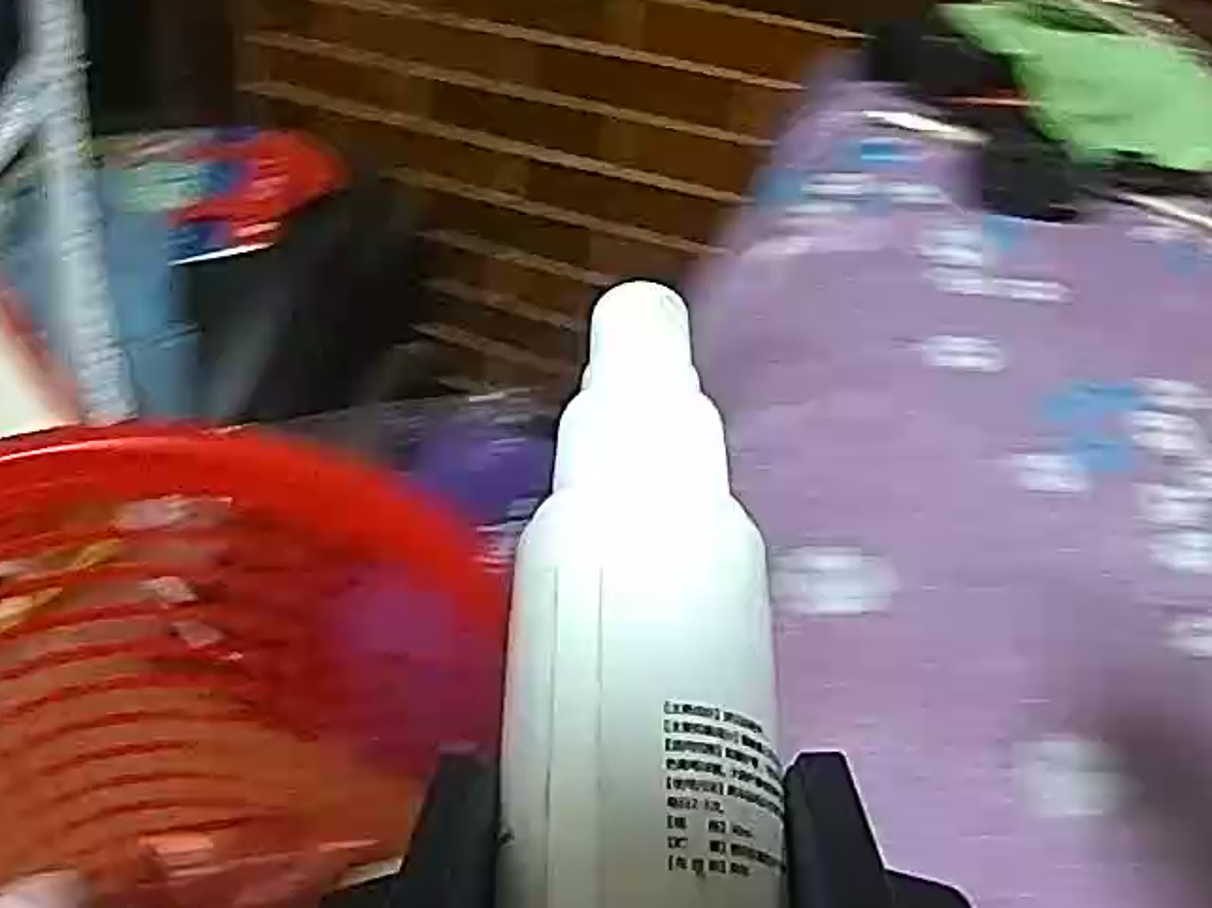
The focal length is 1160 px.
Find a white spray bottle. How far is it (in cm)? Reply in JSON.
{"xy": [645, 812], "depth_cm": 10.5}
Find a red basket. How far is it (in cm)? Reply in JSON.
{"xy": [183, 667], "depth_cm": 27.2}
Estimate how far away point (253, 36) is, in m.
1.010
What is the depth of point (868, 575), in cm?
30.7
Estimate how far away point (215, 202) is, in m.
0.872
